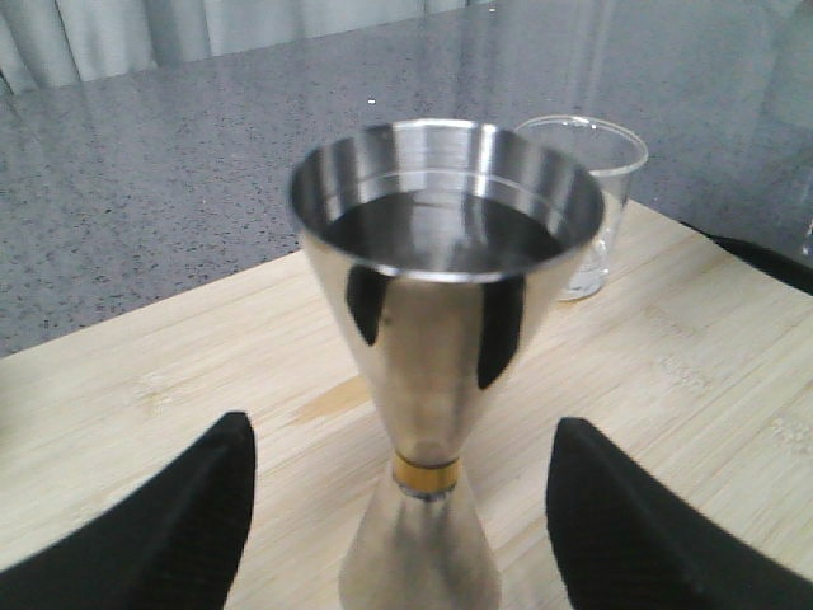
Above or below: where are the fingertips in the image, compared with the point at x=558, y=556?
above
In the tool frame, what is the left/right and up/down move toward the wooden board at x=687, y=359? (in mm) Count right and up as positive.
104, -36
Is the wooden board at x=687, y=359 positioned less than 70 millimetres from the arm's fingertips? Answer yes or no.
no
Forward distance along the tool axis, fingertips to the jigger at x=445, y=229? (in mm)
12
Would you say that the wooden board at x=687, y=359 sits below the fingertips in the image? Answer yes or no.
no
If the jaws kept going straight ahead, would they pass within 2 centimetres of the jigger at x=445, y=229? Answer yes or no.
no
